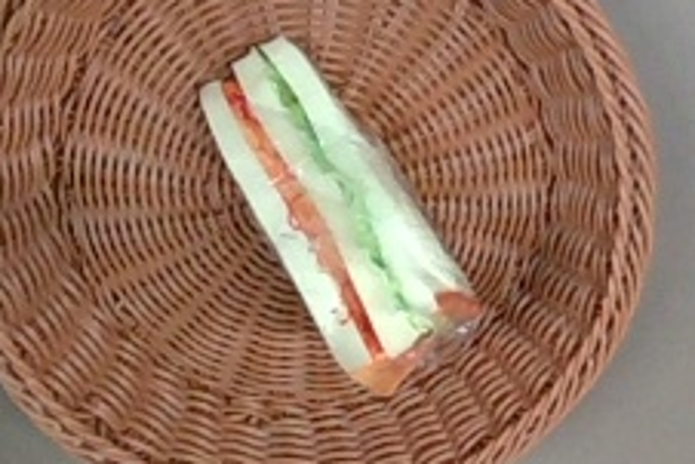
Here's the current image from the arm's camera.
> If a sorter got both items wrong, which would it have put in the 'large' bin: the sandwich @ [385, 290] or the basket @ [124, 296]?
The sandwich.
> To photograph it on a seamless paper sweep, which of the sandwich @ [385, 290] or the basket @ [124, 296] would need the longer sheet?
The basket.
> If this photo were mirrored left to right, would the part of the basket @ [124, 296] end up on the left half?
No.
